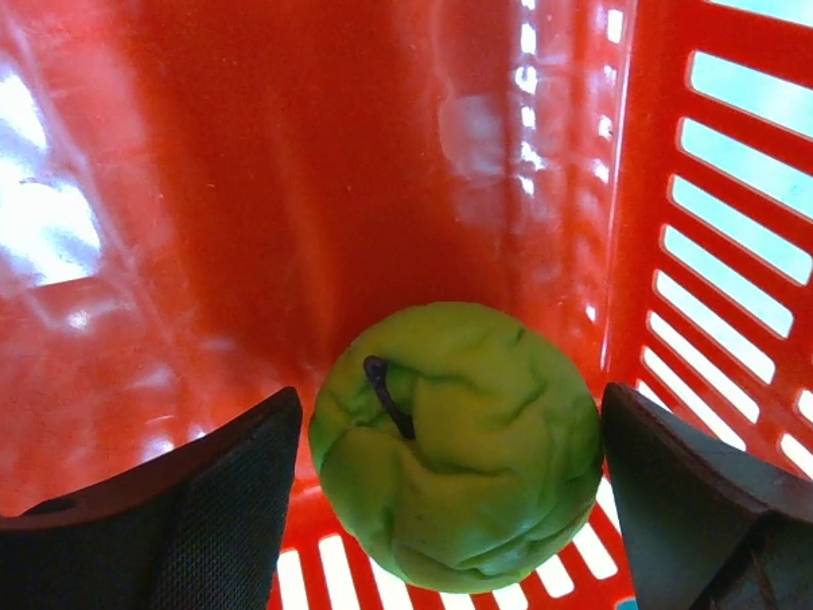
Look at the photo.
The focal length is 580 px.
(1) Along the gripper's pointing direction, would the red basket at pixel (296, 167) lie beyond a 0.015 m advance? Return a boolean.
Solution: true
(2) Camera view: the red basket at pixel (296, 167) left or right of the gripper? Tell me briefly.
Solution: The red basket at pixel (296, 167)? left.
